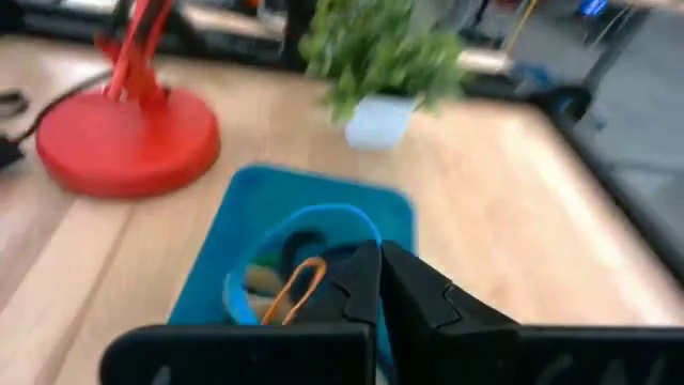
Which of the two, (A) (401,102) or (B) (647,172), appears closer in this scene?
(A) (401,102)

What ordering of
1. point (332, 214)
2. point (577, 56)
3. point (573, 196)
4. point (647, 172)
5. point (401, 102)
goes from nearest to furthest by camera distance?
point (332, 214) < point (401, 102) < point (573, 196) < point (647, 172) < point (577, 56)

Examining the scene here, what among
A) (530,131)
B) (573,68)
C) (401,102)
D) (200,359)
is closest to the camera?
(200,359)

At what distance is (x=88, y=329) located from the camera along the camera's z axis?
0.214 m

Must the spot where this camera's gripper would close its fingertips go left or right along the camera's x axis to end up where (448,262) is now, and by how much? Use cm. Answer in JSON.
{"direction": "right", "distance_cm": 8.0}

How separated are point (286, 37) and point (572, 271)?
0.417m

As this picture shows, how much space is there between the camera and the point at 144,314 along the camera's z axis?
8.91 inches

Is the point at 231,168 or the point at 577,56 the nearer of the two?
the point at 231,168

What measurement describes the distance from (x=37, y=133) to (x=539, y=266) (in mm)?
451

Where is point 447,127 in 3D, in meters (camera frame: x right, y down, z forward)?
(0.136, -0.089, 0.455)

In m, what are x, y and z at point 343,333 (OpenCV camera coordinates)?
(0.000, 0.014, 0.035)

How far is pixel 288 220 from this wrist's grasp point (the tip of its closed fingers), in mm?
168

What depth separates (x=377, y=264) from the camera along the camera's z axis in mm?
85

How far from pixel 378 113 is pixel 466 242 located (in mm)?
149

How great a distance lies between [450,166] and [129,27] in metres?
0.337

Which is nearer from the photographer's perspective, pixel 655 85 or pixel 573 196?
pixel 573 196

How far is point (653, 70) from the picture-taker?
3.493 meters

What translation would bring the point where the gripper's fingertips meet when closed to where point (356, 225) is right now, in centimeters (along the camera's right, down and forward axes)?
(-0.1, 0.5, 16.3)

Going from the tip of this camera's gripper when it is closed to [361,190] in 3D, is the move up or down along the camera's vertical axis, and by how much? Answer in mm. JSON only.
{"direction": "up", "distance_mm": 22}

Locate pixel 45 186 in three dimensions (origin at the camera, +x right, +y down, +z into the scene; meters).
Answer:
(-0.245, -0.007, 0.281)

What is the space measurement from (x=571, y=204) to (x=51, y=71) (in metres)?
0.607

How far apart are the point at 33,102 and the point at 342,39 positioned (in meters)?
0.318

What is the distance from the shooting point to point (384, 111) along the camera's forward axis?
0.339 meters

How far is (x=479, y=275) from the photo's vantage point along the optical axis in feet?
0.978

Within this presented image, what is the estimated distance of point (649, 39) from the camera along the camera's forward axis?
4260 mm

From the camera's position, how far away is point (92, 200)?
279mm

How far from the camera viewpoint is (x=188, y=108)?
0.341m
